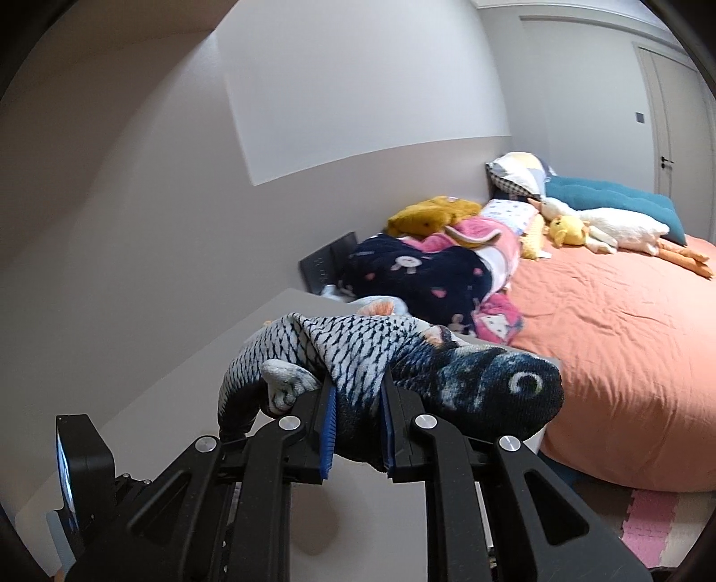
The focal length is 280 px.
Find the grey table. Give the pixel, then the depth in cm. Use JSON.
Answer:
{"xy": [188, 381], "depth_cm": 36.7}

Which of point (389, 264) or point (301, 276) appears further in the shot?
point (301, 276)

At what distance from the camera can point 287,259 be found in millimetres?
548

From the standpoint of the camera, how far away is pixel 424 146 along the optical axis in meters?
0.84

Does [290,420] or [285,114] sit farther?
[285,114]

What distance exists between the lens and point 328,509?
0.18m

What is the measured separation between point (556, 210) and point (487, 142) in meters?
0.63

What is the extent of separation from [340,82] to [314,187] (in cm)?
30.9

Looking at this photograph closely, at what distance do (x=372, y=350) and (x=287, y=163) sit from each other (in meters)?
0.51

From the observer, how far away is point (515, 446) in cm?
6.0

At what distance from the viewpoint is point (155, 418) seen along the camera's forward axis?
301 millimetres

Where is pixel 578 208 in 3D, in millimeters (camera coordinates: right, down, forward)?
(1224, -518, 1099)

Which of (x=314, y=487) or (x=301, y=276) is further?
(x=301, y=276)

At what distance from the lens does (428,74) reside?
2.643 feet

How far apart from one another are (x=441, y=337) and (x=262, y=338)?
81 mm

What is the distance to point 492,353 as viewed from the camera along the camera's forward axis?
9.5cm

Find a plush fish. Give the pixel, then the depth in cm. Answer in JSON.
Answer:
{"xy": [403, 367], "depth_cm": 10.3}

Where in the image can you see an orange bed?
(627, 336)

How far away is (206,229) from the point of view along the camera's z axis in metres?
0.41

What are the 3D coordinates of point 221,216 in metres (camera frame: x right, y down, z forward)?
(-0.239, -0.149, 0.421)
